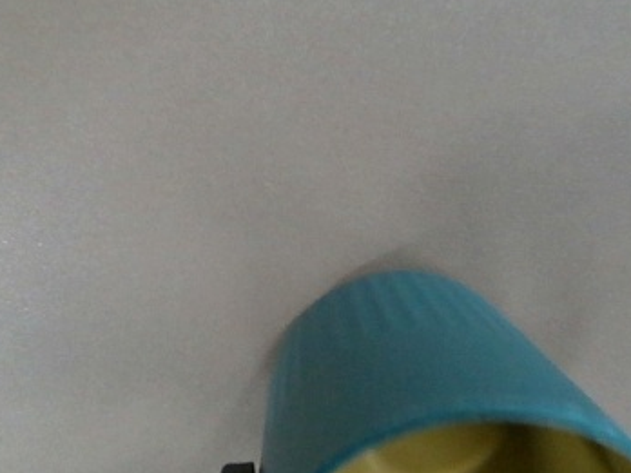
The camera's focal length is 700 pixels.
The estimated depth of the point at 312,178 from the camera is 8 inches.
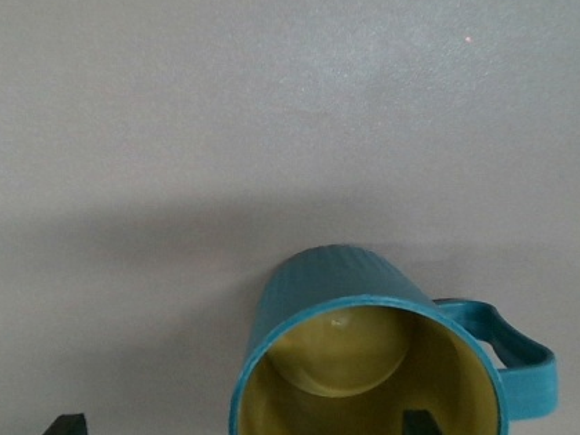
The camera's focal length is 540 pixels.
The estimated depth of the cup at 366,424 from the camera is 9 inches.
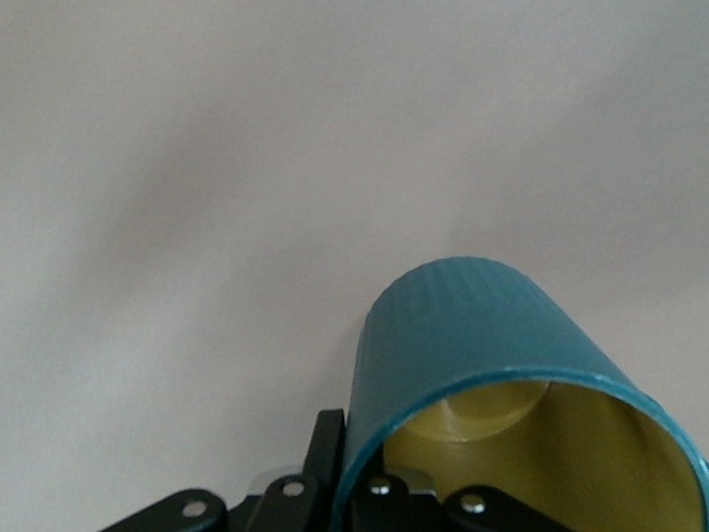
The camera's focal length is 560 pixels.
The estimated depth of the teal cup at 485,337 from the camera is 5 inches.
